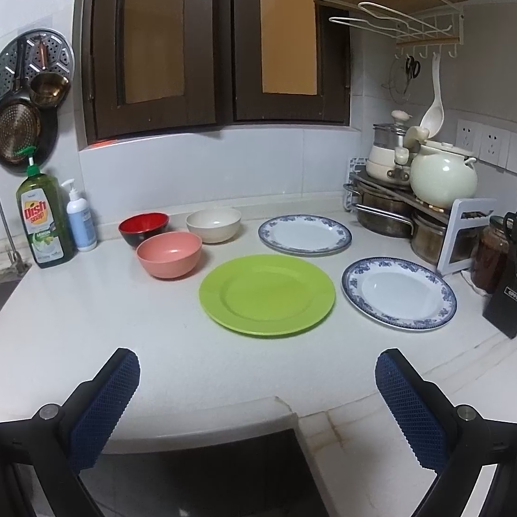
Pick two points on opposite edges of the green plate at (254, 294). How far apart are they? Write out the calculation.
Real size ≈ 21.6 cm
Edges: (199, 295), (335, 295)
Size in the image = 335 - 199 = 136 px
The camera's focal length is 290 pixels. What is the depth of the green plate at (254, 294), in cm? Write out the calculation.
Depth = focal length × real size / size in the image = 290 × 21.6 / 136 = 46.1 cm
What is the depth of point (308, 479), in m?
0.241
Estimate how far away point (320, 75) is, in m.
0.700
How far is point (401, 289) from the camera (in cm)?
48.1
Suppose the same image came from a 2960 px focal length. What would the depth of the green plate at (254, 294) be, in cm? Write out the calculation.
Depth = focal length × real size / size in the image = 2960 × 21.6 / 136 = 470.1 cm
